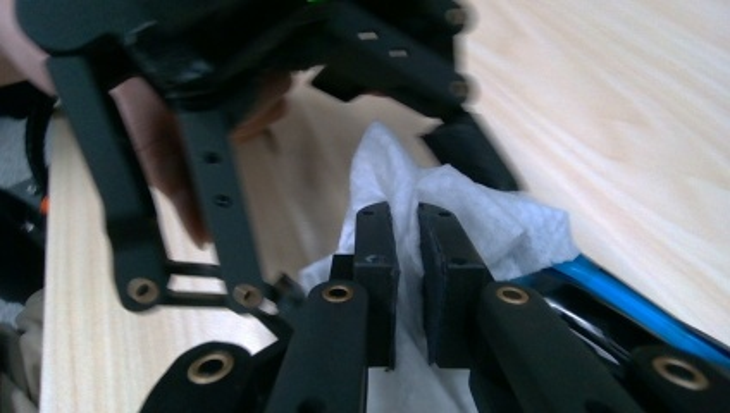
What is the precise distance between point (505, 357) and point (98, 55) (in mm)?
96

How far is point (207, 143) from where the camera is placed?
3.38 inches

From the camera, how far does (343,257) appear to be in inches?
3.46

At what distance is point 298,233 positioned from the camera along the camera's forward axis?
0.153 m

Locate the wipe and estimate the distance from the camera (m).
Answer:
(491, 214), 0.089 m

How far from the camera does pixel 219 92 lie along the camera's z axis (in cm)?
8.8

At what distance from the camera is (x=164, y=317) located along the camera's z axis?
0.467 ft

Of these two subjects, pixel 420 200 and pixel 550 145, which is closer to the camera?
pixel 420 200

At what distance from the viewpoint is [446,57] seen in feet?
0.374

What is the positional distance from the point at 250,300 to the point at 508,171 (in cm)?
8.8

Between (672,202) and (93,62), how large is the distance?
18.1cm

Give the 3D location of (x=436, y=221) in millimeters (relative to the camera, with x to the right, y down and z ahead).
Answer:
(16, 3, 84)

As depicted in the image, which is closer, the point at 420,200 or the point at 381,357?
the point at 381,357

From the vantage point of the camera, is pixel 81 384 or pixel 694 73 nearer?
pixel 81 384

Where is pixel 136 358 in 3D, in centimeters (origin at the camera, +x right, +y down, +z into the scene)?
(-8.3, 5.5, 13.5)

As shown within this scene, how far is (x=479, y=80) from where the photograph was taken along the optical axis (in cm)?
18.3

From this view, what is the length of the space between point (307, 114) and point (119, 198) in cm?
12.1

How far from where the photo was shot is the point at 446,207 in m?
0.092
